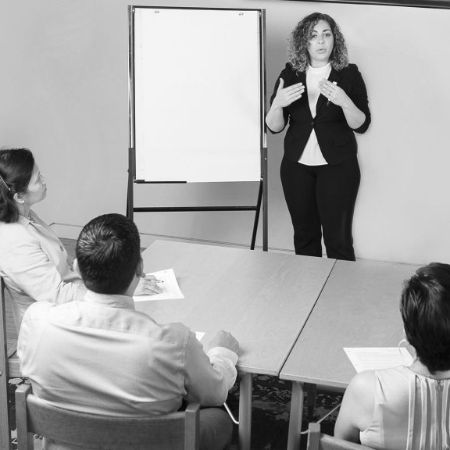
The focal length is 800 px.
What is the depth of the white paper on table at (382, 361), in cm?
252.3
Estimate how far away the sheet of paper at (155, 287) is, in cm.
298.2
